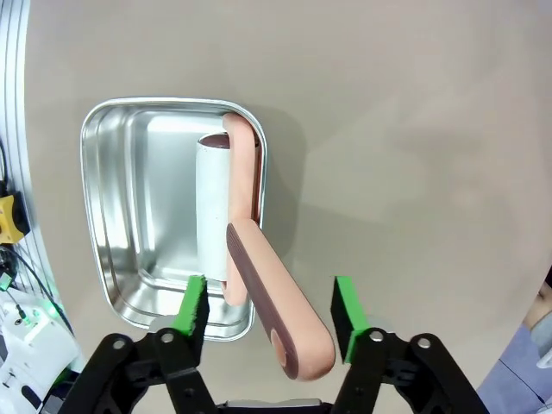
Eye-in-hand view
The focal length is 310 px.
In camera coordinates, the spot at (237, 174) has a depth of 0.186 m.
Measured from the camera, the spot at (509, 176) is 0.233 m away.
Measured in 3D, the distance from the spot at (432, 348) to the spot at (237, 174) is 0.140 m.
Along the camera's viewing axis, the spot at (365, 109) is 0.220 m out.
